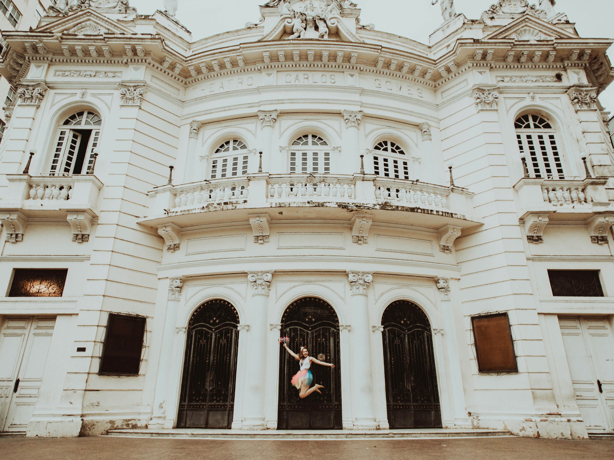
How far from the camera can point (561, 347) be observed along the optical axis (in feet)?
34.9

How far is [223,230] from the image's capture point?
470 inches

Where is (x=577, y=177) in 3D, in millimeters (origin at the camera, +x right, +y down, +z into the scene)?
(8586, -1668, 12233)

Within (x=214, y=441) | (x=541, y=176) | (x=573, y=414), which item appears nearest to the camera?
(x=214, y=441)

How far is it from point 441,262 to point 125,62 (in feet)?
41.9

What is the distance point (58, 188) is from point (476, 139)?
1344cm

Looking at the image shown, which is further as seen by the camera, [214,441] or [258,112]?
[258,112]

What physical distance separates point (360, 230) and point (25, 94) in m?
12.3

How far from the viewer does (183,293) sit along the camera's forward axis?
11.9 meters

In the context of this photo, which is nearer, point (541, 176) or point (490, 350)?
point (490, 350)

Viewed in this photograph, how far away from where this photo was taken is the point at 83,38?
1331 centimetres

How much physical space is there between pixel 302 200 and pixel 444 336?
5.80 m

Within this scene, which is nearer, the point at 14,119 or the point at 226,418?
the point at 226,418

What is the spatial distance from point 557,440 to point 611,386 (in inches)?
112

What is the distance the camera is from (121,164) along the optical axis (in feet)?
40.8

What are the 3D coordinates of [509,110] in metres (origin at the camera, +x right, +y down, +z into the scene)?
(7.09, -4.19, 13.50)

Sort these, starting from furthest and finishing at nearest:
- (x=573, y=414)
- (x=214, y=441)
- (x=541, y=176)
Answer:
(x=541, y=176)
(x=573, y=414)
(x=214, y=441)

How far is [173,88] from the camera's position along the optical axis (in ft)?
47.4

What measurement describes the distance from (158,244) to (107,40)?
7272 mm

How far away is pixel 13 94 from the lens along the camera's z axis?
20930 mm

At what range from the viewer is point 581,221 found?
11844 mm

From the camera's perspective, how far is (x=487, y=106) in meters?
13.3

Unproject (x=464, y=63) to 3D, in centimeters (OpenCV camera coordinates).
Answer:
(568, -601, 1395)
